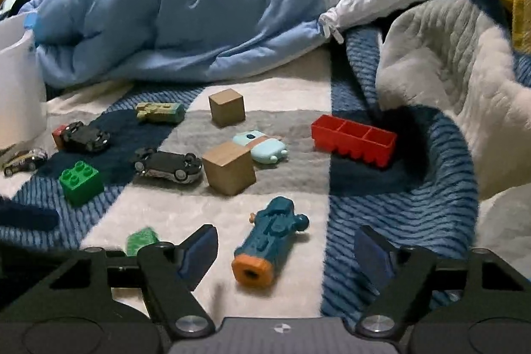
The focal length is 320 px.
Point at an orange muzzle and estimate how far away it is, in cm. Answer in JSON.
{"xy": [253, 272], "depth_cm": 16.6}
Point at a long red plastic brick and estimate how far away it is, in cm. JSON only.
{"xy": [353, 143], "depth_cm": 26.3}
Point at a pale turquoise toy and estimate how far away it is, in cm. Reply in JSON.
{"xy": [261, 147], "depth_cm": 27.0}
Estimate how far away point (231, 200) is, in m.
0.24
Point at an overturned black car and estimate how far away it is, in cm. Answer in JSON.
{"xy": [168, 166], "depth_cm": 25.4}
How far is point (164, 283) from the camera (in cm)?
7.2
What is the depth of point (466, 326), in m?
0.05
